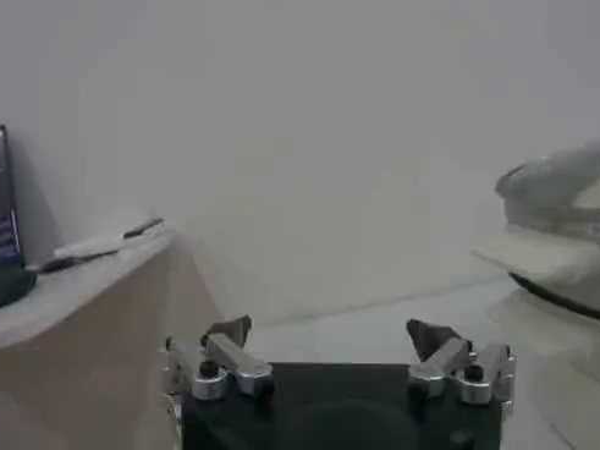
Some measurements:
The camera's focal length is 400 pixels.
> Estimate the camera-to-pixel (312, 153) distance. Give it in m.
0.651
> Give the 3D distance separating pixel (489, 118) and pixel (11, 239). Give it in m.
0.805
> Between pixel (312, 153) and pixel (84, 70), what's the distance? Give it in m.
0.400
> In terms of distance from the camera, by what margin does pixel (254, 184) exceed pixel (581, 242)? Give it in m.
0.435
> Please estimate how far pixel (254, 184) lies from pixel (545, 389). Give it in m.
0.490
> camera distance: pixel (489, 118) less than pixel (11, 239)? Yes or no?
Yes
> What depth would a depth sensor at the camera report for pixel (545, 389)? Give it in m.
0.345
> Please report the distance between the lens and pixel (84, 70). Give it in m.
0.670
